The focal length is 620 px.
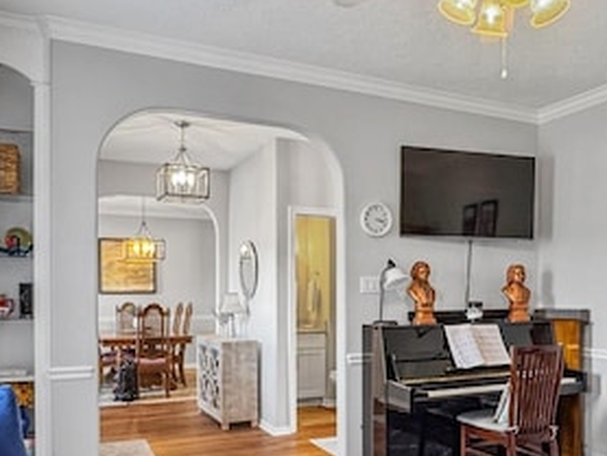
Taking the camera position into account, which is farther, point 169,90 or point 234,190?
point 234,190

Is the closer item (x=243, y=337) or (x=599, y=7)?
(x=599, y=7)

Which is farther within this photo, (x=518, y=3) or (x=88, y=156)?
(x=88, y=156)

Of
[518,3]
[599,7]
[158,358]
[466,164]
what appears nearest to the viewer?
[518,3]

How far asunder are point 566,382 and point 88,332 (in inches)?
119

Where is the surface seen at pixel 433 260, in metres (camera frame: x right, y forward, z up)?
(0.94, 4.35, -0.25)

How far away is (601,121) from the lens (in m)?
4.22

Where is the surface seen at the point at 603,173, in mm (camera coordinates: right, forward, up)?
(2097, 4170, 367)

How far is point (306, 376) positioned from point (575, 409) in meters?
3.35

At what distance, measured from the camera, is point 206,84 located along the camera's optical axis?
12.5 feet

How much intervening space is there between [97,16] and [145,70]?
14.9 inches

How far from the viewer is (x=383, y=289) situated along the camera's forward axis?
13.7 feet

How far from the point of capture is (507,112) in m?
4.64

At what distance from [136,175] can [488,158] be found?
4250mm

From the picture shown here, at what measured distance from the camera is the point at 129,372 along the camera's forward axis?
733 cm

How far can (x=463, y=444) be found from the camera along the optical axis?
369 centimetres

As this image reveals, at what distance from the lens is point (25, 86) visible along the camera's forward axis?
3563 millimetres

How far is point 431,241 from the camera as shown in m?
4.36

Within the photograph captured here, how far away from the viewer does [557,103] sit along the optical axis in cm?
454

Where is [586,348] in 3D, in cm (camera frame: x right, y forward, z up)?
(204, 420, -87)

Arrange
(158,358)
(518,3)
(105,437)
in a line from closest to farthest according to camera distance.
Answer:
(518,3) < (105,437) < (158,358)

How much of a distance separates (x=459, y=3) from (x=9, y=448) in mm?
2284

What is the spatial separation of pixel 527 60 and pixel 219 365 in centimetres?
389
